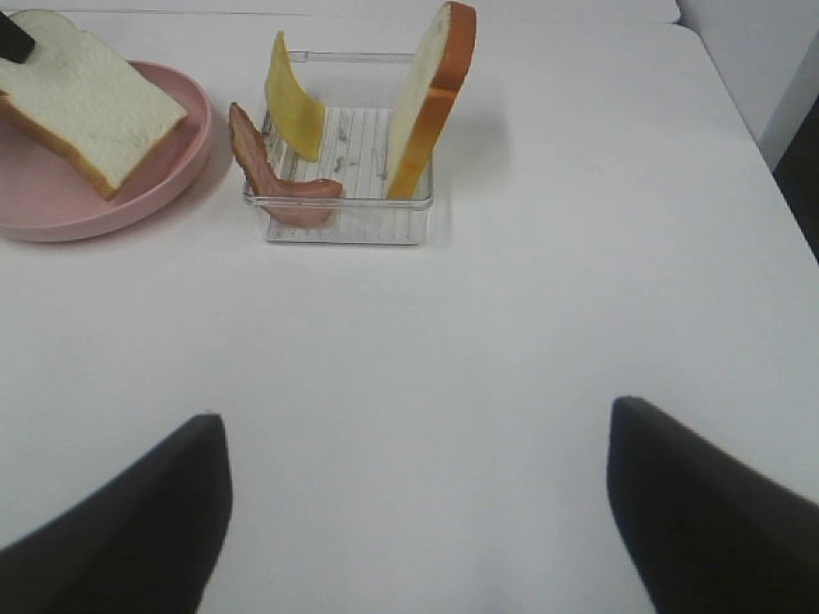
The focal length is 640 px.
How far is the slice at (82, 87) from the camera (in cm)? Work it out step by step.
Real size: about 9.5 cm
Opposite edges: (40, 142), (111, 50)
Apparent size = sqrt((111 - 40)^2 + (142 - 50)^2) = 116 px
Depth = focal length * real size / apparent size = 640 * 9.5 / 116 = 52.4 cm
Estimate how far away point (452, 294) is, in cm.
44.5
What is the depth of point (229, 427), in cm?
38.0
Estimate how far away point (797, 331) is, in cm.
42.5
